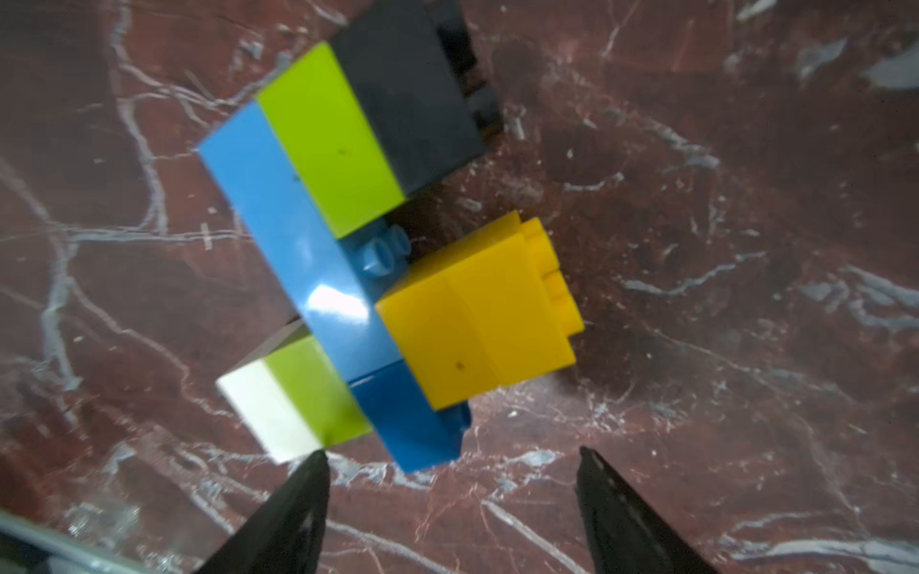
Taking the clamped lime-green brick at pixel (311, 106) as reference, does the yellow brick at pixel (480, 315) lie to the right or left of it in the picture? right
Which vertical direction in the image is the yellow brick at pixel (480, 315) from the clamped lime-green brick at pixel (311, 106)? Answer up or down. down
